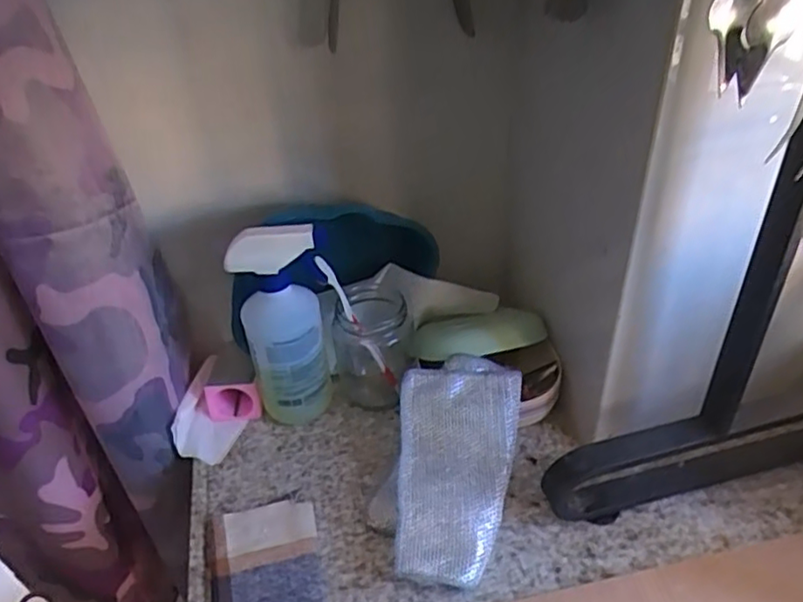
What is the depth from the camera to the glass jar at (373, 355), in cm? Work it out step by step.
Edge pixels: (374, 289), (374, 410)
Actual span across the line of sight ≈ 12.2 cm
Apparent span = 410 - 289 = 121 px
Focal length ≈ 640 px
Distance from the camera = focal length · actual span / apparent span = 640 · 12.2 / 121 = 64.5 cm
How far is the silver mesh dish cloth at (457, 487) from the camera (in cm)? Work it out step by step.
Edge pixels: (464, 355), (454, 587)
Actual span across the line of sight ≈ 19.7 cm
Apparent span = √((464 - 454)² + (587 - 355)²) = 232 px
Distance from the camera = focal length · actual span / apparent span = 640 · 19.7 / 232 = 54.3 cm
